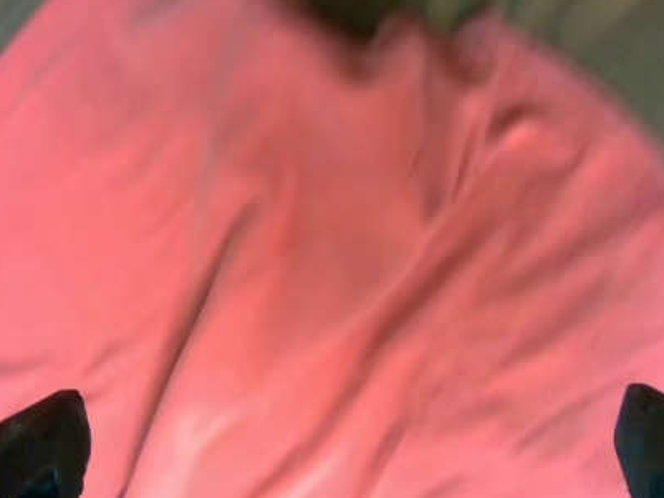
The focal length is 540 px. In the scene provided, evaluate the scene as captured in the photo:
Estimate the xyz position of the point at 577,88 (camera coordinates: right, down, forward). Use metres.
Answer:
(0.111, -0.073, 0.236)

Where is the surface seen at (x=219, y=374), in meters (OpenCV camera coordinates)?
(-0.069, 0.077, 0.336)

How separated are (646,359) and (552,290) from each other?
0.060m

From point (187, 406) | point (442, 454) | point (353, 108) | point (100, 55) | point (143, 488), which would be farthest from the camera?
point (143, 488)

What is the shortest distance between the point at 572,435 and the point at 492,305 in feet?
0.285

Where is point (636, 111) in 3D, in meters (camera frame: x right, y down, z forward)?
(0.136, -0.061, 0.233)

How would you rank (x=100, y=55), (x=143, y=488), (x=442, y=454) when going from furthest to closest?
(x=143, y=488) > (x=442, y=454) > (x=100, y=55)

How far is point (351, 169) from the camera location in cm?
27.4

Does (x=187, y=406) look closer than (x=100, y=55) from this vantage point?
No

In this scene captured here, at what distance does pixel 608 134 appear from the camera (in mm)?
239

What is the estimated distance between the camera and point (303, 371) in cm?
31.9

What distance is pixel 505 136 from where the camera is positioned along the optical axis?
0.250 m

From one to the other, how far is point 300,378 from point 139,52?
7.95 inches

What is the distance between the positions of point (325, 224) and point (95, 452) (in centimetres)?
24.6

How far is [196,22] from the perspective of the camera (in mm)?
270

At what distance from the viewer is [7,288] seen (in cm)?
35.6

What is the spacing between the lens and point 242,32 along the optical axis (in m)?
0.265

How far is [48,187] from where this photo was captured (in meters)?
0.323

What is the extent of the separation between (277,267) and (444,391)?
11.6cm

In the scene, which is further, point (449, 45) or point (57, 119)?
point (57, 119)

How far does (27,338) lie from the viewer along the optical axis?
0.365 meters

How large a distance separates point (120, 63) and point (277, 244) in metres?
0.128
